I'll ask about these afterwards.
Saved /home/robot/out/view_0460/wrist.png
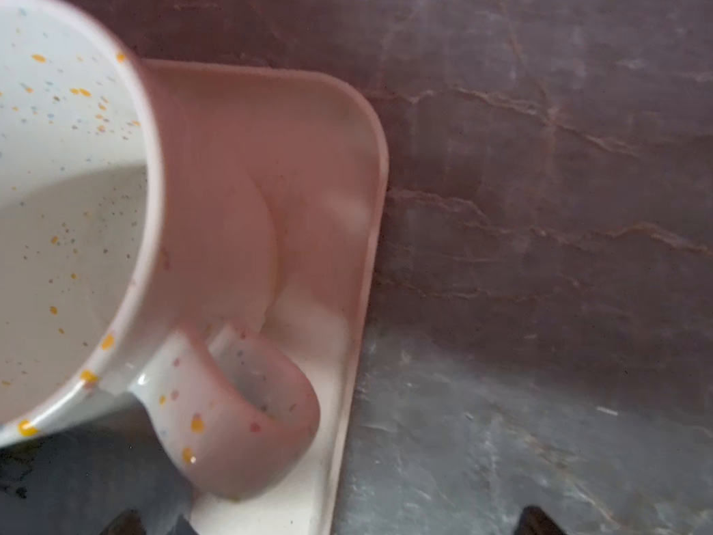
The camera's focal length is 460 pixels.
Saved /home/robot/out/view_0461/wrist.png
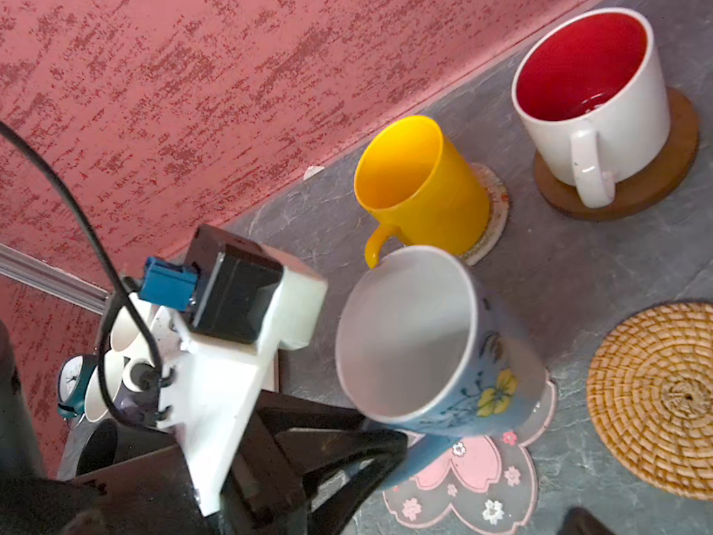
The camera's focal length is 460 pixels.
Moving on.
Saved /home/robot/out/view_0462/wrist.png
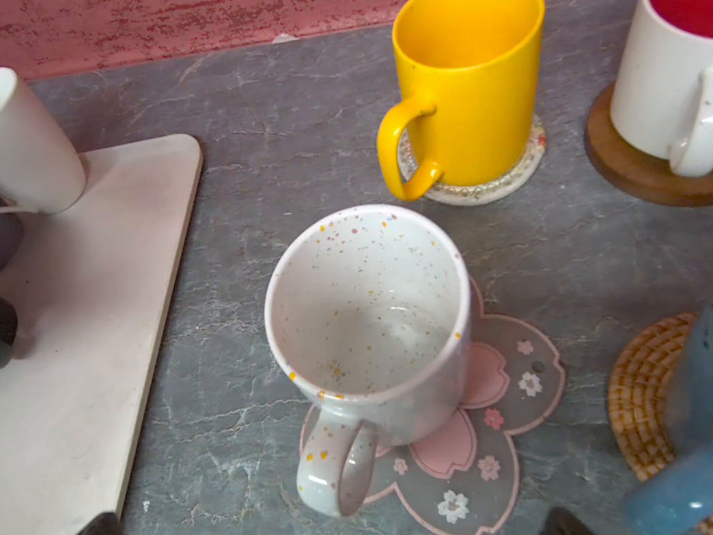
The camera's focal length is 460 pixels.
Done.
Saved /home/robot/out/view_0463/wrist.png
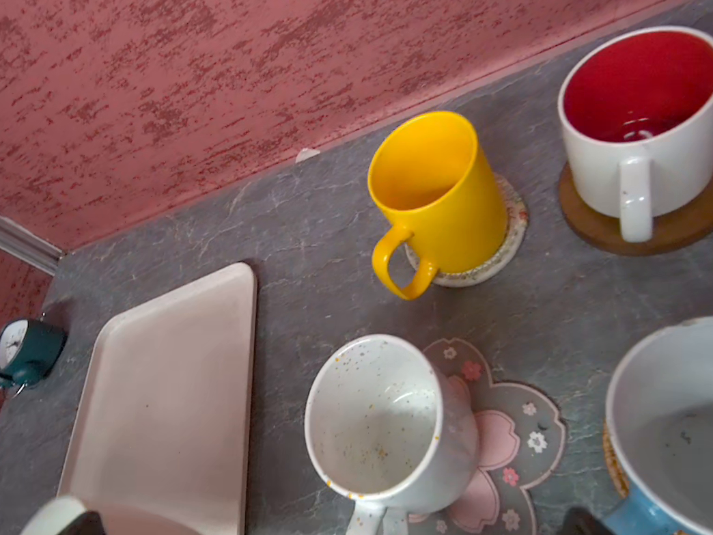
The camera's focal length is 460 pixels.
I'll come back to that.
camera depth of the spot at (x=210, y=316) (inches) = 20.5
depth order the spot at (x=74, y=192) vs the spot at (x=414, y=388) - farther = spot at (x=74, y=192)
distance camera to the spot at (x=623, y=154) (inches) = 10.9
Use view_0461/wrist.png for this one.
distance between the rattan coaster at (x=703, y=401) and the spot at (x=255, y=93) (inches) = 19.5
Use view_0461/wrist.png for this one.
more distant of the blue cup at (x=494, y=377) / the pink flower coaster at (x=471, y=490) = pink flower coaster
